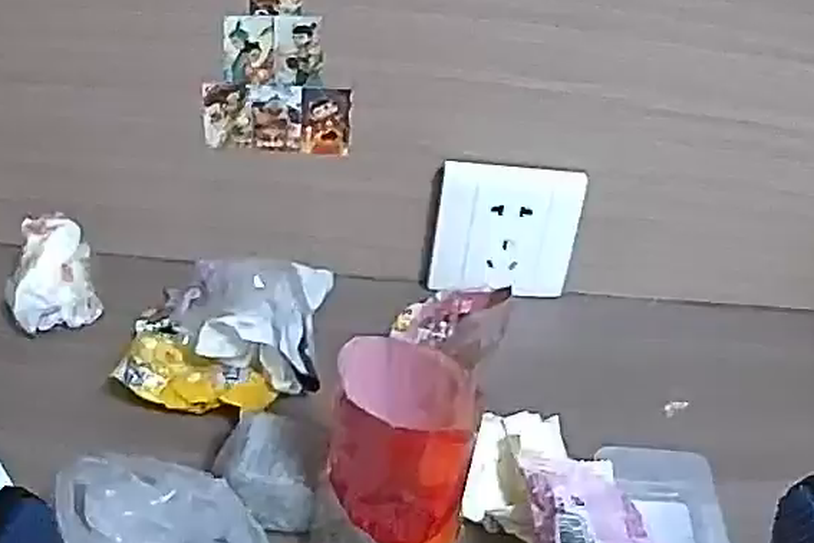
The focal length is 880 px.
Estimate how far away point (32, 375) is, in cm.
42.4
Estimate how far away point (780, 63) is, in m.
0.47
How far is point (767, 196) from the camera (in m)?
0.51
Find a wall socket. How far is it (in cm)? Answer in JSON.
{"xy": [508, 220], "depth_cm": 51.1}
